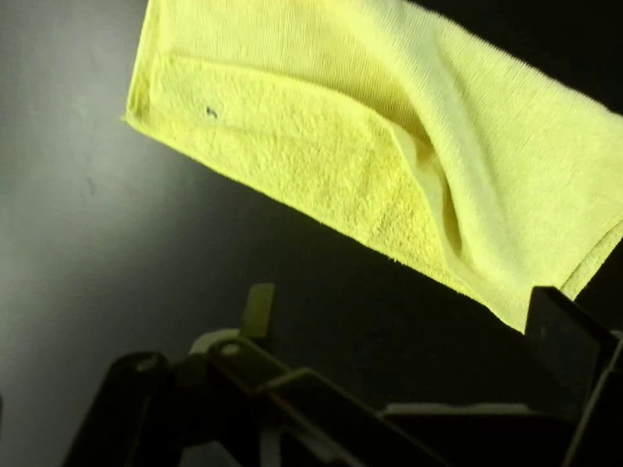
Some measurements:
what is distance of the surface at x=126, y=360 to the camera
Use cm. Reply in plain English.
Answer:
Looking through the camera, the surface at x=126, y=360 is about 10.7 centimeters away.
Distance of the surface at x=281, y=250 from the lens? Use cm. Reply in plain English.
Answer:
The estimated depth of the surface at x=281, y=250 from the camera is 35.9 centimeters.
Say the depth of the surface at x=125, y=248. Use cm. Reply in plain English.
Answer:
The camera sees the surface at x=125, y=248 at a depth of 39.5 centimeters.
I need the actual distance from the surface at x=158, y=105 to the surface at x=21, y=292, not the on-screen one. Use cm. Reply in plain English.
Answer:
The surface at x=158, y=105 and the surface at x=21, y=292 sit about 24.0 centimeters from each other.
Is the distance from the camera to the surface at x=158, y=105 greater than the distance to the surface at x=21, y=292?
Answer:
No
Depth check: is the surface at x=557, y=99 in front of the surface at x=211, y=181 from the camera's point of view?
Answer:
Yes
